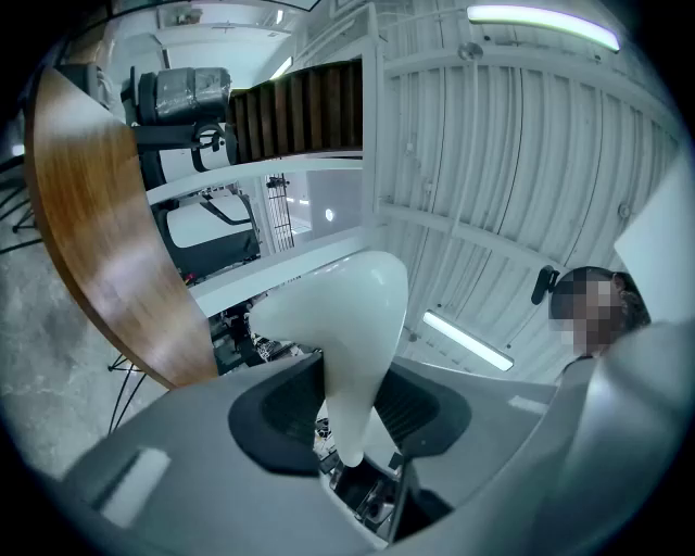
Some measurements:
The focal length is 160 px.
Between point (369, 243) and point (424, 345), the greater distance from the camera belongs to point (424, 345).
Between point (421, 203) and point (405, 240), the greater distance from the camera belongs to point (405, 240).
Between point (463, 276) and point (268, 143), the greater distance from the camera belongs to point (268, 143).
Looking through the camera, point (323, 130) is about 179 cm away.
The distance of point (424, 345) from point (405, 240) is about 177 cm.
